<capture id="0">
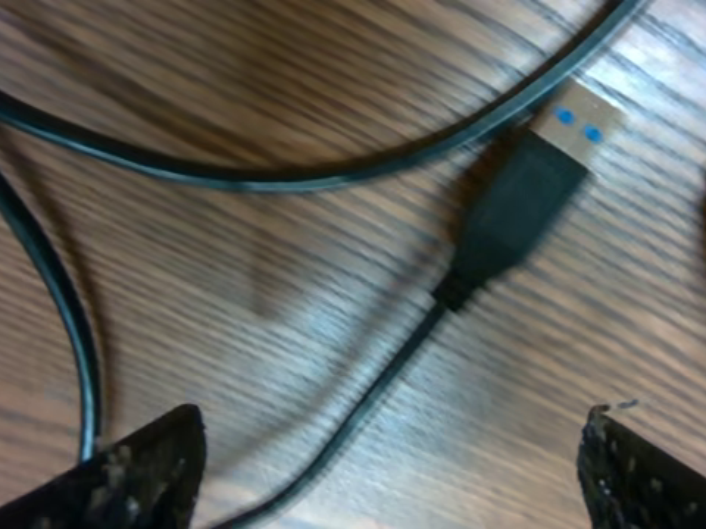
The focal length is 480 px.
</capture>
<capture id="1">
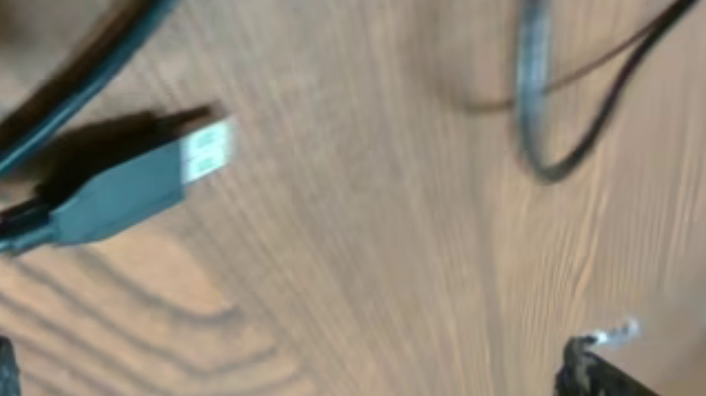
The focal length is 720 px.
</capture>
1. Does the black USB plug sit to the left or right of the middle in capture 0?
right
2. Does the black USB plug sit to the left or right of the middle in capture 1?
left
